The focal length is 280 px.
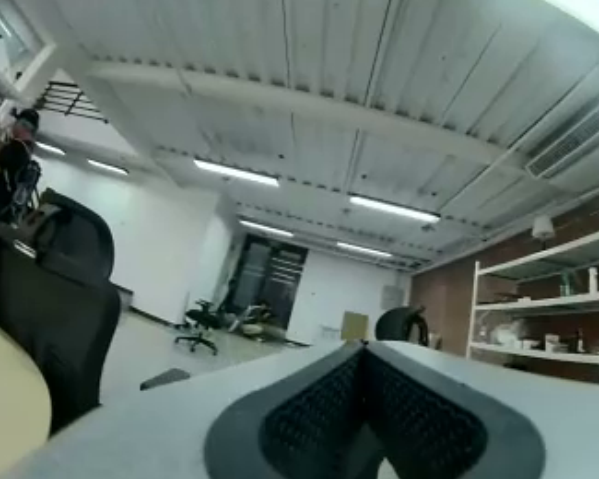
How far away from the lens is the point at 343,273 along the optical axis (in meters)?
5.416

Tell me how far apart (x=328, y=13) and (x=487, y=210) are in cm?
329.8

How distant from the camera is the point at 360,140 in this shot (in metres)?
2.806

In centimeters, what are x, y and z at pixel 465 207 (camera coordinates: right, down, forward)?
(231.0, -42.3, 343.7)

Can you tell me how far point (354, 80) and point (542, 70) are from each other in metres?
1.457

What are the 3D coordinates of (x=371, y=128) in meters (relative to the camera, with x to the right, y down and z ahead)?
(0.627, -1.008, 2.319)

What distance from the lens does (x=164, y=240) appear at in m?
4.997

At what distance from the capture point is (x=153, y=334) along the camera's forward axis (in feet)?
13.127

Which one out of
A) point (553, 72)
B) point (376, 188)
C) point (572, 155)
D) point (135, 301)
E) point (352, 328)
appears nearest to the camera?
point (553, 72)

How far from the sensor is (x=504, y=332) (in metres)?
2.357

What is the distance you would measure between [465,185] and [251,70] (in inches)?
106.66

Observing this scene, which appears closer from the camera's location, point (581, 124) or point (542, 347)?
point (581, 124)

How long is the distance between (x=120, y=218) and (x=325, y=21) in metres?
5.074

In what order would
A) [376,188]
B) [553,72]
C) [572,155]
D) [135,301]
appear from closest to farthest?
1. [553,72]
2. [572,155]
3. [376,188]
4. [135,301]

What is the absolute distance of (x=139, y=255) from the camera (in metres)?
4.980

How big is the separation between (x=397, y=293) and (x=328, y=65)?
4.551 meters

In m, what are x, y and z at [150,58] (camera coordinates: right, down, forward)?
(-1.624, -1.799, 2.454)

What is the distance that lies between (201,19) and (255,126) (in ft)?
4.595

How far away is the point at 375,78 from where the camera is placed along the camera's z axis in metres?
1.925

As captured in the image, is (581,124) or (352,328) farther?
(352,328)

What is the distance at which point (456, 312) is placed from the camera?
4376 mm

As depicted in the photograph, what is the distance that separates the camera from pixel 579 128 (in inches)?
51.21

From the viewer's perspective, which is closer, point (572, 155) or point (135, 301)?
point (572, 155)
